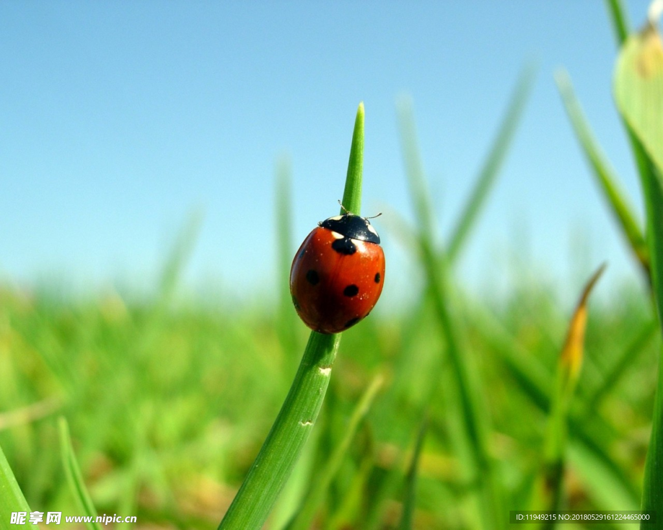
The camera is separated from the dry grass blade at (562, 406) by sixty-nine millimetres.
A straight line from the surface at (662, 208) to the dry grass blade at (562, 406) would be twenty-three millimetres long.
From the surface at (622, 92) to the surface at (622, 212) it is twenty-two millimetres.
